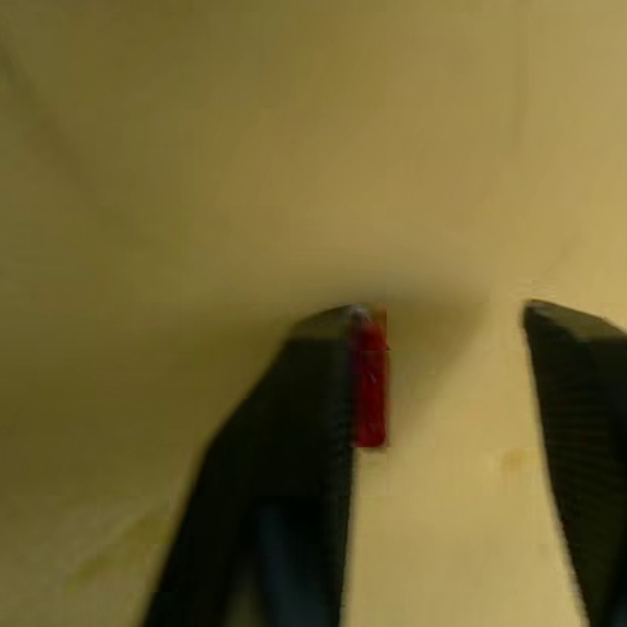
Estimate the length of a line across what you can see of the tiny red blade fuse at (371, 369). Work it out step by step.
Actual size ≈ 2.2 cm
Opposite edges: (371, 311), (371, 447)
Size in pixels = 447 - 311 = 136 px
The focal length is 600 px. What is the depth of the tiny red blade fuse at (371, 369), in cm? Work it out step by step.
Distance from the camera = focal length * actual size / size in pixels = 600 * 2.2 / 136 = 9.7 cm
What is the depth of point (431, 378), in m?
0.11
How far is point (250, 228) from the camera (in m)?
0.09
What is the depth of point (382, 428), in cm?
9.5
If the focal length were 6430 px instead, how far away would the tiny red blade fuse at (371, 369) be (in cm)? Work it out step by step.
Distance from the camera = focal length * actual size / size in pixels = 6430 * 2.2 / 136 = 104.0 cm
